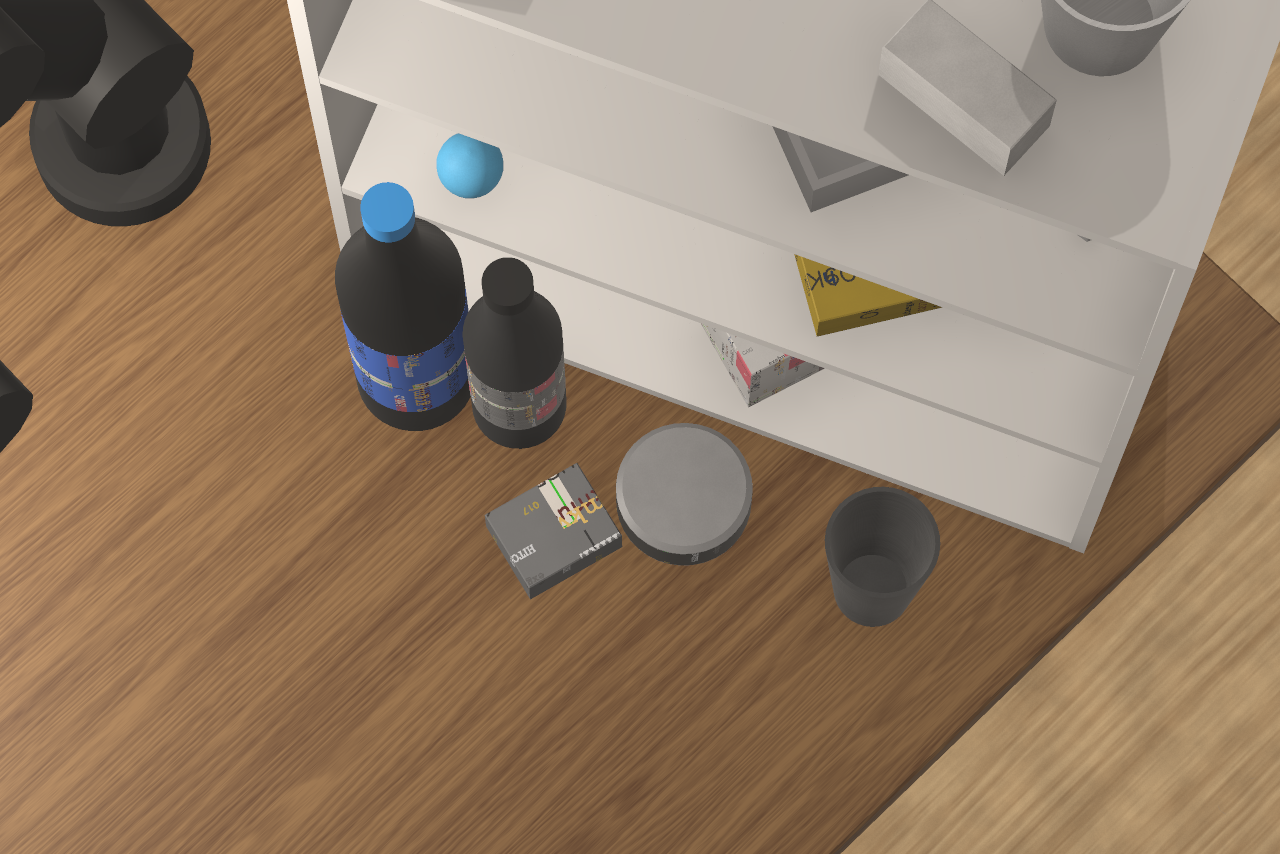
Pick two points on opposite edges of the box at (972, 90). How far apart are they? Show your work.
Physical size ≈ 8.8 cm
Opposite edges: (898, 31), (1035, 141)
Apparent size = √((1035 − 898)² + (141 − 31)²) = 176 px
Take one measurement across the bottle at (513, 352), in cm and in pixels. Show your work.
Physical size ≈ 5.9 cm
Opposite edges: (465, 356), (563, 349)
Apparent size = √((563 − 465)² + (356 − 349)²) = 98 px
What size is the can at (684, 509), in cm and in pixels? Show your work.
Physical size ≈ 8.9 cm
Opposite edges: (684, 423), (684, 564)
Apparent size = 564 − 423 = 141 px
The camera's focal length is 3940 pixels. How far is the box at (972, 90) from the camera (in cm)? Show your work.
Distance = focal length × physical size / apparent size = 3940 × 8.8 / 176 = 197.0 cm
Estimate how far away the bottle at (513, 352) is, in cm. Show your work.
Distance = focal length × physical size / apparent size = 3940 × 5.9 / 98 = 237.2 cm
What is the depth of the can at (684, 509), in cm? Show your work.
Distance = focal length × physical size / apparent size = 3940 × 8.9 / 141 = 248.7 cm
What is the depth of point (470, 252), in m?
2.520
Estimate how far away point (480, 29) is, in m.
2.194
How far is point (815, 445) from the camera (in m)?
2.481
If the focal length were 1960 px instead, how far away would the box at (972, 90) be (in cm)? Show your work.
Distance = focal length × physical size / apparent size = 1960 × 8.8 / 176 = 98.0 cm
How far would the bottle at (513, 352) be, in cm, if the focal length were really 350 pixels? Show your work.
Distance = focal length × physical size / apparent size = 350 × 5.9 / 98 = 21.1 cm
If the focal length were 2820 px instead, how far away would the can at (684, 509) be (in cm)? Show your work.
Distance = focal length × physical size / apparent size = 2820 × 8.9 / 141 = 178.0 cm
